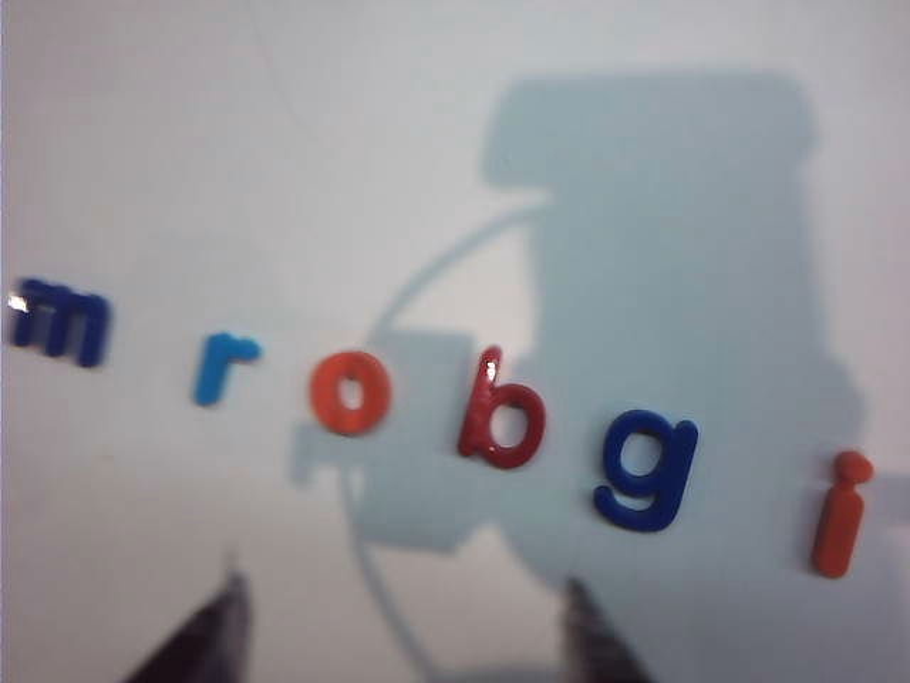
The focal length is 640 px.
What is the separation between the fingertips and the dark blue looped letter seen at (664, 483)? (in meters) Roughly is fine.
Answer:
0.10 meters
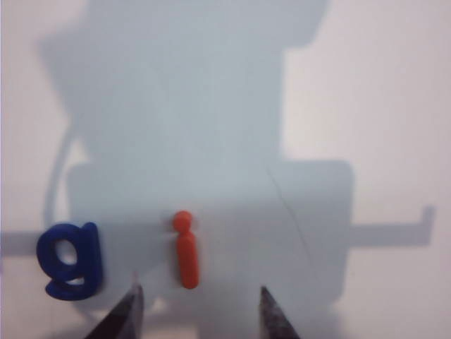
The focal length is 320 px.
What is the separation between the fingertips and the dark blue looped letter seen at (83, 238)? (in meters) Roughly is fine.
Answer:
0.06 meters
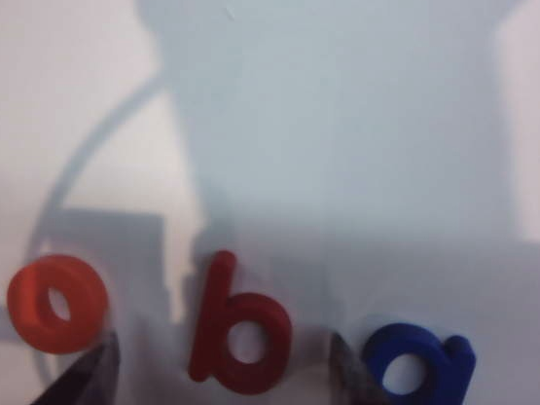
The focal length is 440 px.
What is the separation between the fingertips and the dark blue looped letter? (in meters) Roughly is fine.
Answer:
0.05 meters
